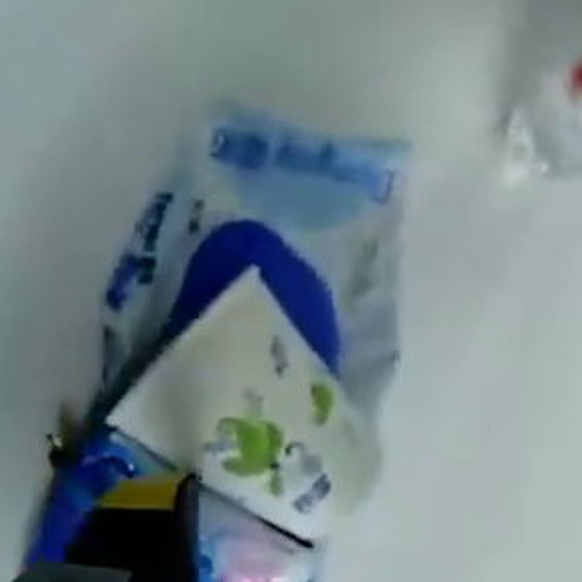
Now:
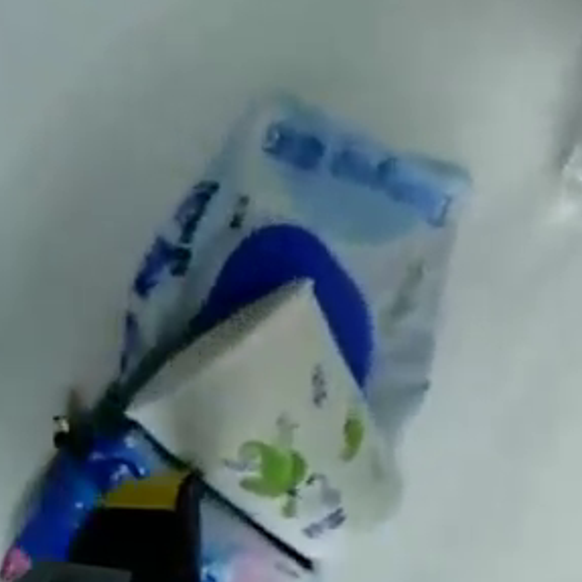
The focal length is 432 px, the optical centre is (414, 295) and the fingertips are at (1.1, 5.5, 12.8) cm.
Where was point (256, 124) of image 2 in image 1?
[202, 133]
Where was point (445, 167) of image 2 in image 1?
[384, 145]
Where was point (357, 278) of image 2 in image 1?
[314, 263]
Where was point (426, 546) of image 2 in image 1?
[427, 518]
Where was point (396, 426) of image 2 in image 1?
[372, 401]
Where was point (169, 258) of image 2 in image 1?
[135, 268]
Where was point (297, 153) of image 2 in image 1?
[240, 153]
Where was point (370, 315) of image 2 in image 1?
[331, 296]
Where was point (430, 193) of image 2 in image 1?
[372, 171]
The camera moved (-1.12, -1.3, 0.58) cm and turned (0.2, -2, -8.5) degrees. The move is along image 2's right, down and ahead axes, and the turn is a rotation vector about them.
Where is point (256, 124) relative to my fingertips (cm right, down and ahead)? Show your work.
Match in image 1: (202, 133)
Lens distortion: too large to triangulate
Estimated depth ≈ 17.0 cm
Right of the camera ≈ -6.9 cm
Down from the camera ≈ -7.5 cm
From the fingertips = (right, down, depth) - fingertips = (-6.9, -7.5, 17.0) - (1.1, 5.5, 12.8) = (-8.0, -13.0, 4.2) cm
Between the fingers? no
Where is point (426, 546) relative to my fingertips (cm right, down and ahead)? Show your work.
Match in image 1: (427, 518)
Lens distortion: too large to triangulate
Estimated depth ≈ 20.9 cm
Right of the camera ≈ 0.7 cm
Down from the camera ≈ 13.8 cm
From the fingertips = (right, down, depth) - fingertips = (0.7, 13.8, 20.9) - (1.1, 5.5, 12.8) = (-0.4, 8.3, 8.1) cm
Between the fingers? no
